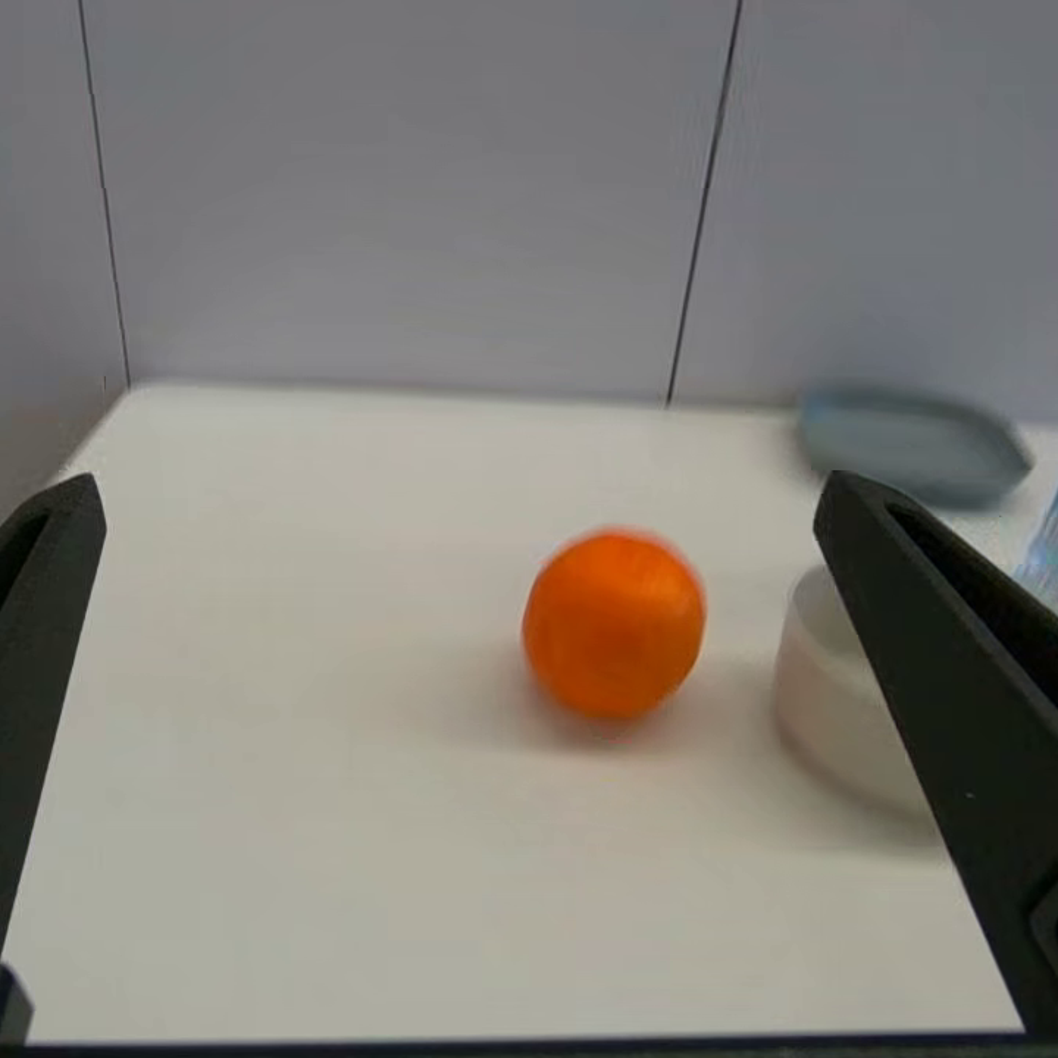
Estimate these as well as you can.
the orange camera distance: 37.0 cm
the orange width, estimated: 7.2 cm
